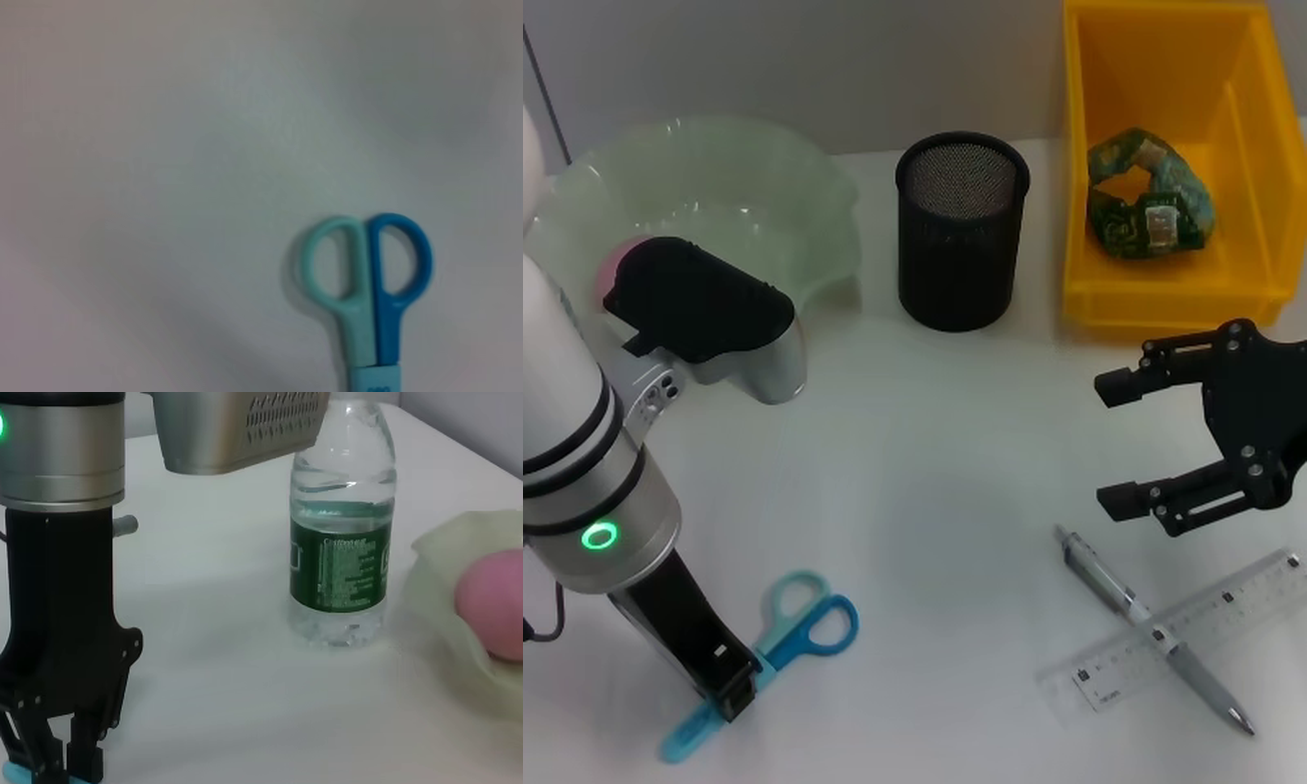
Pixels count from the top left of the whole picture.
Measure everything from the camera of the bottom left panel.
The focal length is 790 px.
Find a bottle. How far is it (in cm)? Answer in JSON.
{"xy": [340, 514], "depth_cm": 45.3}
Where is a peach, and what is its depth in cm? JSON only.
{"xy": [522, 602], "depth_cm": 44.7}
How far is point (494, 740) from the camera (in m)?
0.423
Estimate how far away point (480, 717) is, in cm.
43.9
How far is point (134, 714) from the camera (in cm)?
45.8
